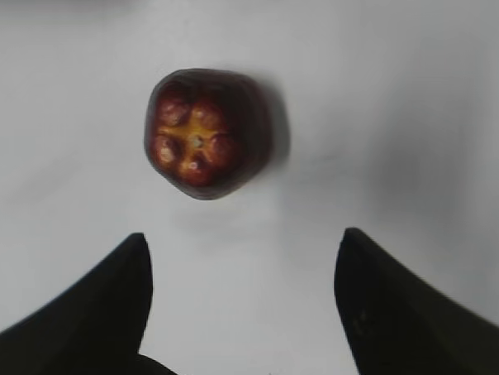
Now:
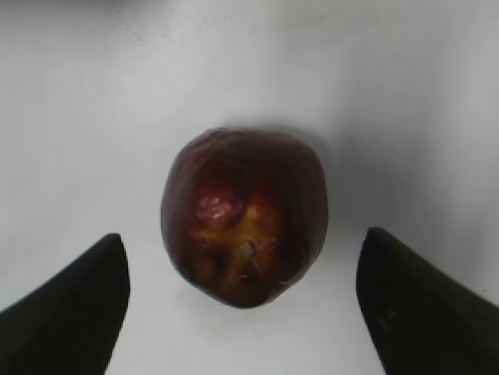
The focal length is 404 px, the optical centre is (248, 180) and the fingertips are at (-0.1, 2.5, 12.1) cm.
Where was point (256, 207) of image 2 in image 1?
[199, 108]
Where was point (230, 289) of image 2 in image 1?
[185, 171]
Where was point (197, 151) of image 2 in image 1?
[164, 79]
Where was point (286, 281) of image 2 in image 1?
[230, 170]
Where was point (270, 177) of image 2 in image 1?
[210, 90]
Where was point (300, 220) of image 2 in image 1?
[234, 122]
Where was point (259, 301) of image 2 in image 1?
[208, 183]
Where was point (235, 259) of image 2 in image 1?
[188, 149]
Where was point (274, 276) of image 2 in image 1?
[218, 161]
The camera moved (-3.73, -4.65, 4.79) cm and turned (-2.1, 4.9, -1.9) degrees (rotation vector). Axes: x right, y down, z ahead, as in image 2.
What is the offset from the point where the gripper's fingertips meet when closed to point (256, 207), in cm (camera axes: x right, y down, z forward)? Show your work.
In image 1: (199, 108)
Lens distortion: small
Without the rotation = (199, 108) rotated by (2.1, -4.9, 1.9) degrees = (166, 89)
Shift in y = 89 - 207 = -118 px
Pixels from centre = 89 - 180 = -91 px
Depth = (focal length * move down - pixels from centre * move ahead) / shift = (404 * (-4.65) - (-91) * 4.79) / (-118) = (-1878.6 - (-435.89)) / (-118) = -1442.71 / (-118) = 12.2 cm
Right of the camera = (x - centre x) * depth / focal length = (256 - 248) * 12.2 / 404 = 0.2 cm
Down from the camera = (y - centre y) * depth / focal length = (207 - 180) * 12.2 / 404 = 0.8 cm
From the fingertips = (right, down, depth) - fingertips = (0.2, 0.8, 12.2) - (-0.1, 2.5, 12.1) = (0.3, -1.7, 0.1) cm
Would the fingertips close on that exact spot? maybe
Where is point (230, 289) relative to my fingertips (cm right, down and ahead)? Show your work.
In image 1: (185, 171)
Lens distortion: small
Without the rotation = (185, 171) rotated by (2.1, -4.9, 1.9) degrees = (150, 153)
Shift in y = 153 - 289 = -136 px
Pixels from centre = 153 - 180 = -27 px
Depth = (focal length * move down - pixels from centre * move ahead) / shift = (404 * (-4.65) - (-27) * 4.79) / (-136) = (-1878.6 - (-129.33)) / (-136) = -1749.27 / (-136) = 12.9 cm
Right of the camera = (x - centre x) * depth / focal length = (230 - 248) * 12.9 / 404 = -0.6 cm
Down from the camera = (y - centre y) * depth / focal length = (289 - 180) * 12.9 / 404 = 3.5 cm
From the fingertips = (right, down, depth) - fingertips = (-0.6, 3.5, 12.9) - (-0.1, 2.5, 12.1) = (-0.5, 1.0, 0.8) cm
Would the fingertips close on that exact spot? maybe
